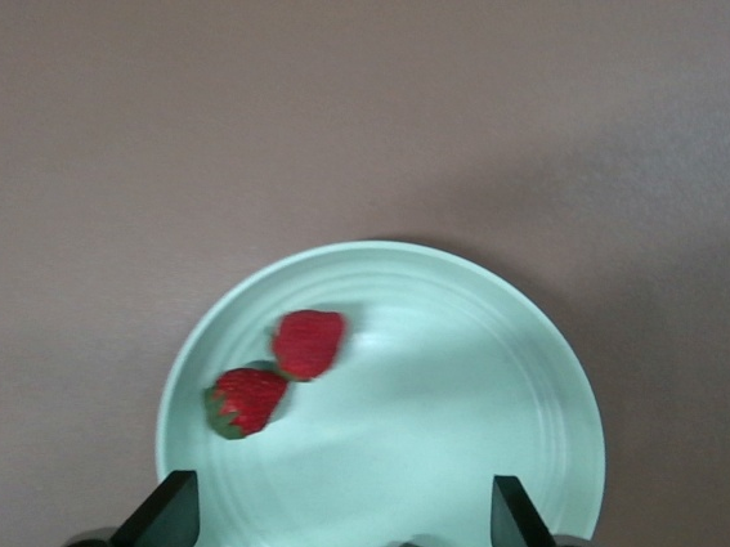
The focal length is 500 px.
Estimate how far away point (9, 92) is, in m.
0.24
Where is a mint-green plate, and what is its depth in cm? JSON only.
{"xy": [455, 386], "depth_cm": 23.4}
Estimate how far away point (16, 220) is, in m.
0.25
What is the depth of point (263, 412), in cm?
22.4
